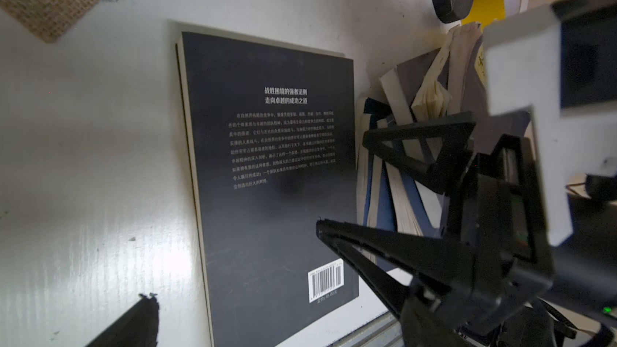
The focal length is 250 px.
Euclidean distance to the black book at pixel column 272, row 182 from fingertips = 97 millimetres
